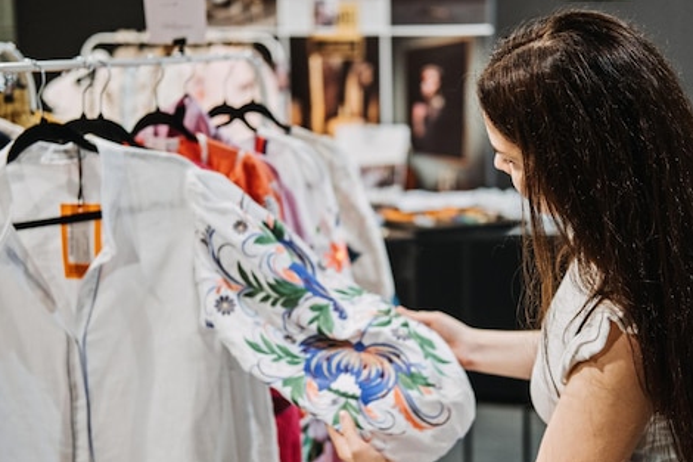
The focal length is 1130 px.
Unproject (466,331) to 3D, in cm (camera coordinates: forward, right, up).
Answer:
(202, 22, -18)

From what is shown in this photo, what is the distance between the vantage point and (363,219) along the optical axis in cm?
268

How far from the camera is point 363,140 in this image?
4847 mm

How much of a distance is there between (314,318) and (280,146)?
788 mm

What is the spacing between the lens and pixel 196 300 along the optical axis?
1779 millimetres

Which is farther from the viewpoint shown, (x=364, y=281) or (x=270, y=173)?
(x=364, y=281)

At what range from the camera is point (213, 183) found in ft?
5.83

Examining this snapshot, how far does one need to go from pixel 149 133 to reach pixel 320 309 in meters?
0.71

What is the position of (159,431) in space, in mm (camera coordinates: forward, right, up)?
(1788, -294, -316)

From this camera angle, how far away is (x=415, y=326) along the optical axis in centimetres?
177

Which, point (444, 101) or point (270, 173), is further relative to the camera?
point (444, 101)

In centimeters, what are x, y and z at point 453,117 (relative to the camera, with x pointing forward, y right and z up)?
(476, 45, 48)

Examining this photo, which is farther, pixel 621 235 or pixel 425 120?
pixel 425 120

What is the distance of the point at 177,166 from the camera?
1.78 m

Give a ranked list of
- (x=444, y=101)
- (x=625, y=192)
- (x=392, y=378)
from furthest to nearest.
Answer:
(x=444, y=101)
(x=392, y=378)
(x=625, y=192)

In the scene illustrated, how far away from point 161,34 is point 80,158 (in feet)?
2.30

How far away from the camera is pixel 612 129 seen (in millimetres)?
1417

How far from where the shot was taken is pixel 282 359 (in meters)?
1.72

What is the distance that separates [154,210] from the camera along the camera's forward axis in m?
1.78

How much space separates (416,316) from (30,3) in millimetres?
3572

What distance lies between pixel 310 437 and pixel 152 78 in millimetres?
1932

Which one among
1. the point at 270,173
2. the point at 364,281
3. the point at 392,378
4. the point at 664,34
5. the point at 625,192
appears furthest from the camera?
the point at 664,34

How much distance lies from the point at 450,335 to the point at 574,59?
0.73 metres
